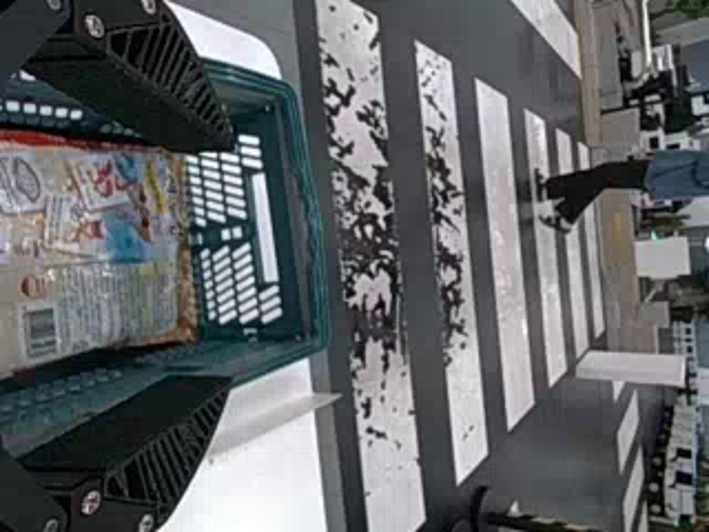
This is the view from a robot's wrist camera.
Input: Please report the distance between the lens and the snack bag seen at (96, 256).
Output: Approximately 1.2 ft.
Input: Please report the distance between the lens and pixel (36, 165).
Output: Approximately 1.1 ft.
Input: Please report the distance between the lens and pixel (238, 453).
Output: Approximately 1.6 ft.
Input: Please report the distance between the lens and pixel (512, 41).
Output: Approximately 11.6 ft.
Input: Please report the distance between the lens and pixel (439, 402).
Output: Approximately 7.6 ft.
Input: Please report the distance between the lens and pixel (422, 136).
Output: Approximately 7.7 ft.
